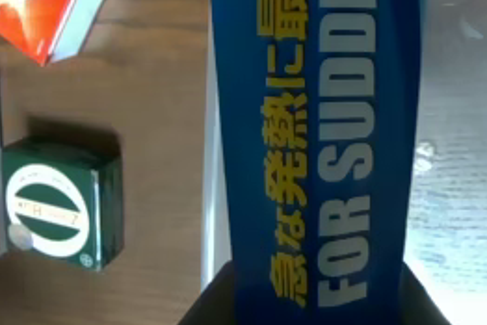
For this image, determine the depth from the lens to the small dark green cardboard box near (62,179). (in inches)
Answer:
Around 12.8 inches
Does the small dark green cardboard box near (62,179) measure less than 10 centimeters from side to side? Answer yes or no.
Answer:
Yes
